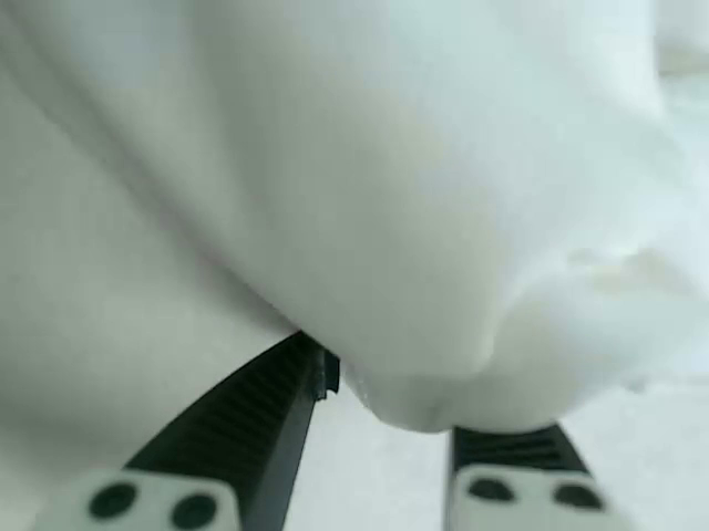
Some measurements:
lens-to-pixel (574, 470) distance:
95mm.
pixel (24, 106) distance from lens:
116mm.
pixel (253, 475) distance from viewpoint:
97mm.
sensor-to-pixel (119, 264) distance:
125mm.
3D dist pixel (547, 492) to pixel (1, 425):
147mm.
